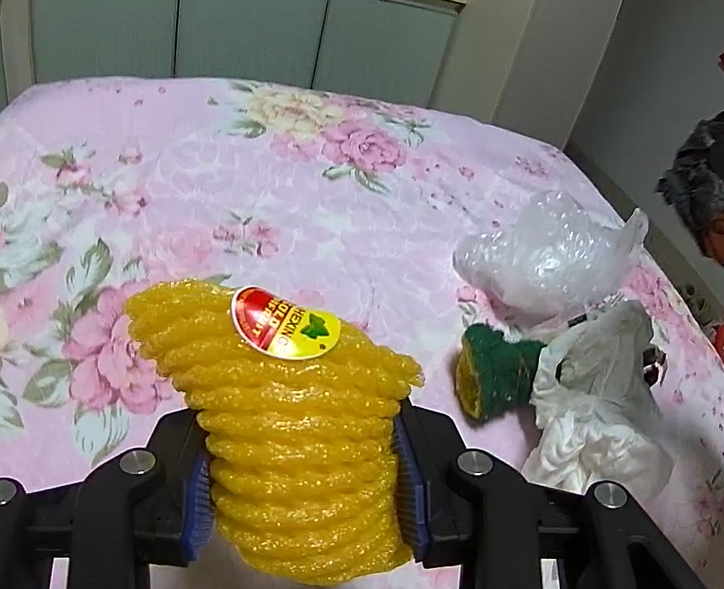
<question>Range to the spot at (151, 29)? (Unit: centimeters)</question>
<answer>86.5 centimeters, roughly.</answer>
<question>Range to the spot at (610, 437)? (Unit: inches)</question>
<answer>7.3 inches.</answer>
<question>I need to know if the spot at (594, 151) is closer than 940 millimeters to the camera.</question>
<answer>No</answer>
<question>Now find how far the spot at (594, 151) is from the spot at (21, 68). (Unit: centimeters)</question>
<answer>Close to 261.7 centimeters.</answer>
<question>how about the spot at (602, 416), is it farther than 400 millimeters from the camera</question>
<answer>No</answer>
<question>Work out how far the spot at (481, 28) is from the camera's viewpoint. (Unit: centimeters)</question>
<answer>Around 103.8 centimeters.</answer>
